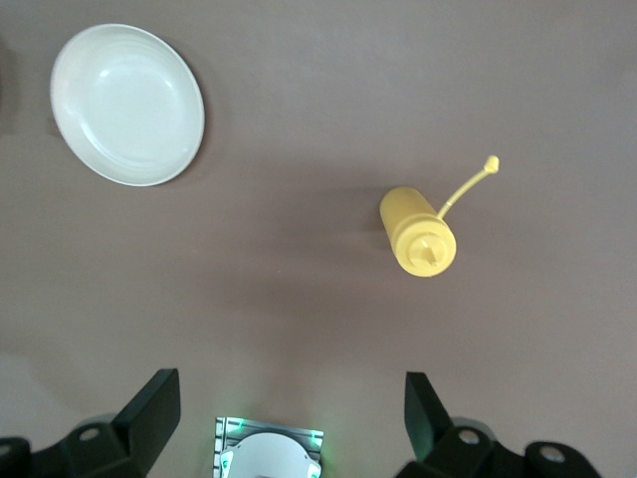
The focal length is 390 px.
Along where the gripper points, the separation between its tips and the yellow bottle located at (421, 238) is 0.23 meters.
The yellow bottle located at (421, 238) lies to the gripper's right.
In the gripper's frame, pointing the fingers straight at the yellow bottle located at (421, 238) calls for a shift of 0.11 meters right and 0.04 meters up.
